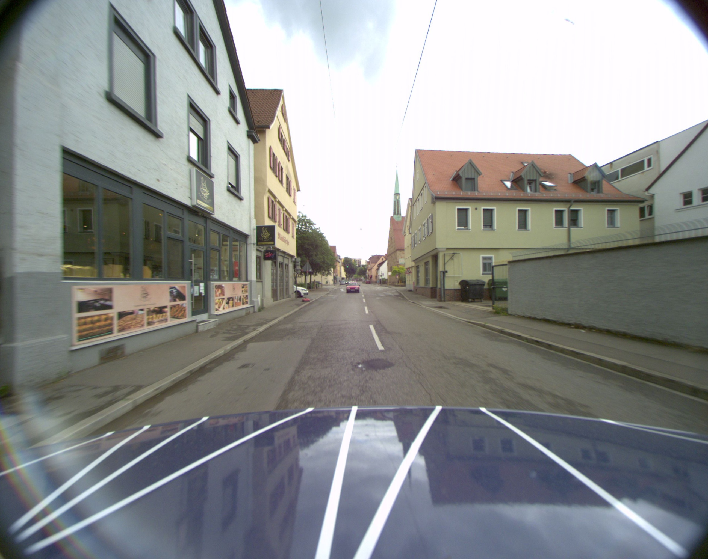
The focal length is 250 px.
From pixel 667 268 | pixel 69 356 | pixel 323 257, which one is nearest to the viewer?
pixel 69 356

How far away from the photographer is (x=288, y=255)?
18510 millimetres

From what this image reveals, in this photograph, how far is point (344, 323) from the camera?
9.78m

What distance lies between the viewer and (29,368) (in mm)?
3433

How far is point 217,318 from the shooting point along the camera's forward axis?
8.30 meters

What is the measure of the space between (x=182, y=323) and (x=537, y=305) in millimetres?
11014

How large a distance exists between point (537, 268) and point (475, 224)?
9.25 meters

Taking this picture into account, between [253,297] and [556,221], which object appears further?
[556,221]

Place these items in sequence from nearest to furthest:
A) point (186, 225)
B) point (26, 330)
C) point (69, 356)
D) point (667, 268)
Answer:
point (26, 330), point (69, 356), point (667, 268), point (186, 225)

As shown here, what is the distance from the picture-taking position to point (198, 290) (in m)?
7.82

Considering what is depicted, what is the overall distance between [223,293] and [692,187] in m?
29.6

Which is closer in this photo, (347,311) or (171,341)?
(171,341)

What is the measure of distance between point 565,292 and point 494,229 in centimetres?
1084

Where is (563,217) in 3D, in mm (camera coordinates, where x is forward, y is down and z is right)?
(17358, -4528, 14534)

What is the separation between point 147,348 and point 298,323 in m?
5.14

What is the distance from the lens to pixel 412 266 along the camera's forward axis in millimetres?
31780

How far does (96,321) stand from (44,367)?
3.65 feet

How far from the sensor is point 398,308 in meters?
14.8

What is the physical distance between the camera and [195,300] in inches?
318

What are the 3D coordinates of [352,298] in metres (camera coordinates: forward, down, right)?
(21.82, 1.45, -0.28)

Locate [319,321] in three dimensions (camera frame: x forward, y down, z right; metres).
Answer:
(10.48, 1.63, -1.53)

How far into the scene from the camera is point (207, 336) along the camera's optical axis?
7378 millimetres
